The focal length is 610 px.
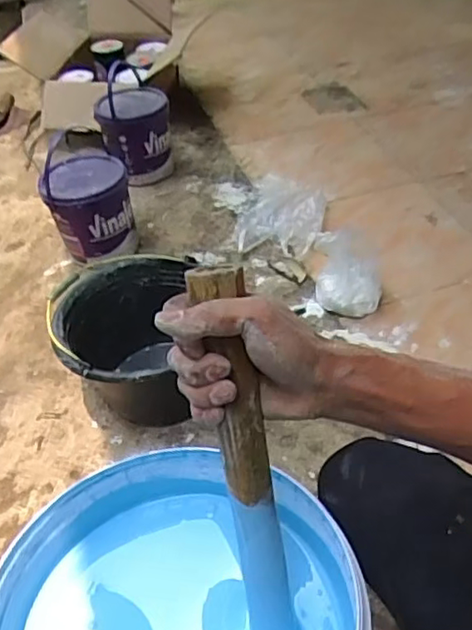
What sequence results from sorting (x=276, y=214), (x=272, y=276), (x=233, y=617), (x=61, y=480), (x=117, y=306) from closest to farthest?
(x=233, y=617)
(x=61, y=480)
(x=117, y=306)
(x=272, y=276)
(x=276, y=214)

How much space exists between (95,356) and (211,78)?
59.93 inches

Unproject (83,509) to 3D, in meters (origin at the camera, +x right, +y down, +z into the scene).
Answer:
(-0.144, 0.185, 0.570)

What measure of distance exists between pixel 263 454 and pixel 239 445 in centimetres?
2.0

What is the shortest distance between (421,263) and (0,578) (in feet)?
3.44

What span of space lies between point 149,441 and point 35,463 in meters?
0.20

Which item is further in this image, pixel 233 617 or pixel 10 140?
pixel 10 140

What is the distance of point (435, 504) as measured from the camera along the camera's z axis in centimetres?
57.8

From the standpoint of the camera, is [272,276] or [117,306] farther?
[272,276]

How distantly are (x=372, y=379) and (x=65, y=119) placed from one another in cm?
176.8

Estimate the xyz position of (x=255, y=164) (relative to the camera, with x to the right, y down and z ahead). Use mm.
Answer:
(59, -416, 1758)

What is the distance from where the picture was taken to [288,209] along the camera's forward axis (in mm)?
1507

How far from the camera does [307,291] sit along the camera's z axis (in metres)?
1.30

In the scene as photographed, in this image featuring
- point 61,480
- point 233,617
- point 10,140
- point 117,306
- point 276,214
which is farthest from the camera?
point 10,140

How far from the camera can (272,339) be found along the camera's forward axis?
14.36 inches

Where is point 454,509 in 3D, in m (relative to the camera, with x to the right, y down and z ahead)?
(0.215, 0.190, 0.568)

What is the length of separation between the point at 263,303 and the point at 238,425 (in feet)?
0.30

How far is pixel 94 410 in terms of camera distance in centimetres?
111.2

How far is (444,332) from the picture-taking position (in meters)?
1.19

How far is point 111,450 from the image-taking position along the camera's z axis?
3.413 ft

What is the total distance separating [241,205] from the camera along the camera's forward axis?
1.56 metres

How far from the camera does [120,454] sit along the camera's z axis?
1.03 metres

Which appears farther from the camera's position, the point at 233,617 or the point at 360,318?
the point at 360,318
